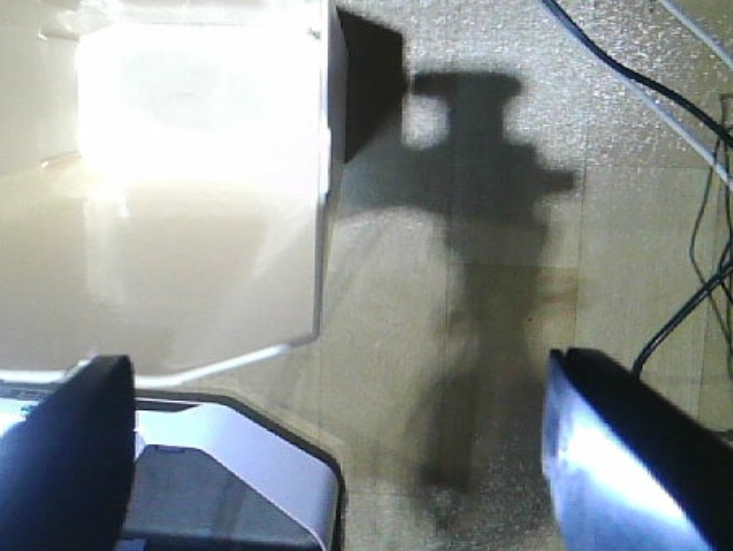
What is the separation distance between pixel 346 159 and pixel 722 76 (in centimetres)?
36.0

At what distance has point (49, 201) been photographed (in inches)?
24.26

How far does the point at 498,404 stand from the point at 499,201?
0.205 m

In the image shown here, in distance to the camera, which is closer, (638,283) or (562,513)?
(562,513)

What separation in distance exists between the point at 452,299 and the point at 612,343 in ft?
0.528

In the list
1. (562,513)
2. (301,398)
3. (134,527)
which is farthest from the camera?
(301,398)

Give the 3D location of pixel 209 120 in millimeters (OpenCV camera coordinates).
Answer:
(-144, -142, 723)

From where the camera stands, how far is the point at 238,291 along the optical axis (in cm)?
46.3

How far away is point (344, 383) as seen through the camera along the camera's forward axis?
0.826 m

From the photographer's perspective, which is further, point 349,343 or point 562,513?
point 349,343

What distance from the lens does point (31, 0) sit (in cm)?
45.9

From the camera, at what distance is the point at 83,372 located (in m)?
0.109

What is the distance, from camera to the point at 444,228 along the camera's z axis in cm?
78.9

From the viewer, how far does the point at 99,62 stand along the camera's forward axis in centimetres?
64.9

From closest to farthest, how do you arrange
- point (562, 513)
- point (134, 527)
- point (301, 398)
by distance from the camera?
point (562, 513), point (134, 527), point (301, 398)

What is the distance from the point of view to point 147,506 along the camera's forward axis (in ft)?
2.330

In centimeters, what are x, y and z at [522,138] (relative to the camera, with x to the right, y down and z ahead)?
(15.1, -13.3, 77.0)

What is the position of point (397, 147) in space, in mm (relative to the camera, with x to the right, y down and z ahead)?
(32, -125, 777)

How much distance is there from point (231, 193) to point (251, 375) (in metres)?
0.211

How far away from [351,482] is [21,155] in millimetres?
463

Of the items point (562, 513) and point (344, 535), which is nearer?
point (562, 513)

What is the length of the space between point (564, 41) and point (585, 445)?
0.702m

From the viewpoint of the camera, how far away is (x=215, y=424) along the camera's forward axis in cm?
73.2
